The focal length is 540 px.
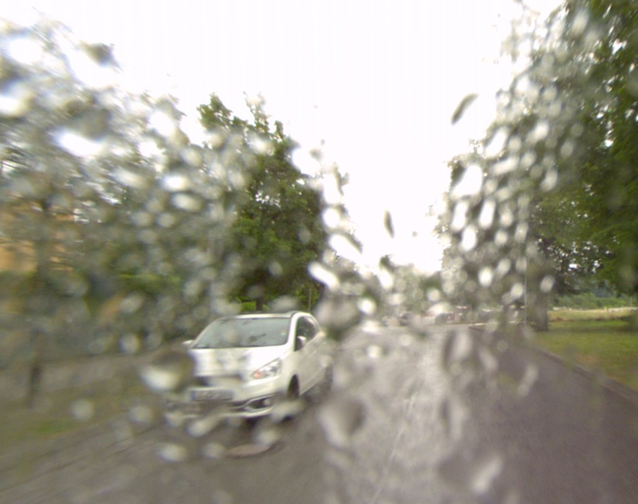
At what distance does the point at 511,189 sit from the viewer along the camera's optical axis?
21347mm

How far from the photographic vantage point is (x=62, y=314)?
59.2 ft

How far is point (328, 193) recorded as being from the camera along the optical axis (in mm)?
14432

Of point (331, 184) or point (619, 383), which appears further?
point (331, 184)

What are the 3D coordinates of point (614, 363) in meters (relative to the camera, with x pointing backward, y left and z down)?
(-10.77, -6.65, 2.46)

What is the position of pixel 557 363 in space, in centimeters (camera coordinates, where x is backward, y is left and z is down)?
(-1182, -574, 263)

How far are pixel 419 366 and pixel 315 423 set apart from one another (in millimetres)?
6107

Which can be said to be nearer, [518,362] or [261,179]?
[518,362]

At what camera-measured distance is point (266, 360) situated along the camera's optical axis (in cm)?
779

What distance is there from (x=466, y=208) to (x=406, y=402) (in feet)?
44.3

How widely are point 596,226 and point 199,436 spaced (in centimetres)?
845

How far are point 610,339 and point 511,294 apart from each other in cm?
799

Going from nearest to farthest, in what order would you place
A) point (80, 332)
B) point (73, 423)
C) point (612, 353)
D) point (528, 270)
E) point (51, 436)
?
point (51, 436), point (73, 423), point (612, 353), point (80, 332), point (528, 270)

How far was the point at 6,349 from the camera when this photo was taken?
1473 centimetres

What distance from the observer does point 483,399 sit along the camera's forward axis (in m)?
8.49

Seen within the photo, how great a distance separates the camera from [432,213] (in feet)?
84.8

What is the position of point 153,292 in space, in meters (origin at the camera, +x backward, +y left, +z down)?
(-20.83, 5.23, 1.47)

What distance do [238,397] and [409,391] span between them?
156 inches

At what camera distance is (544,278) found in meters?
21.3

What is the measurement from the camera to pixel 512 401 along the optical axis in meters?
8.11

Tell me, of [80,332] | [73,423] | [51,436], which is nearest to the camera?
[51,436]

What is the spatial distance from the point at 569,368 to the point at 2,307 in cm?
1596
